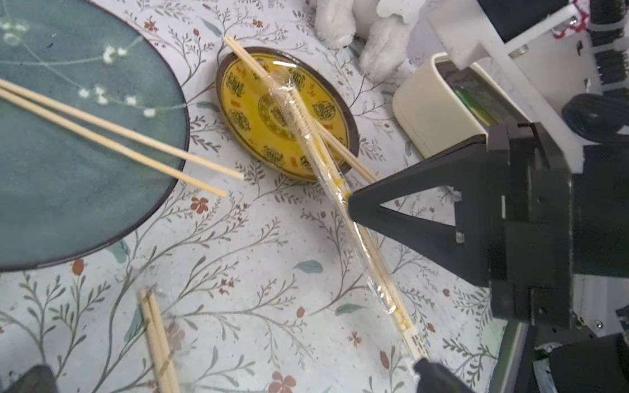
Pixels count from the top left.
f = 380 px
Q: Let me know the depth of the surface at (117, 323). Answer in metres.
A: About 0.191 m
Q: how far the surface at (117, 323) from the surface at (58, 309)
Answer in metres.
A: About 0.030 m
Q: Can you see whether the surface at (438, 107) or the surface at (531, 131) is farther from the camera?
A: The surface at (438, 107)
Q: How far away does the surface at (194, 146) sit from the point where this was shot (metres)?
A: About 0.286 m
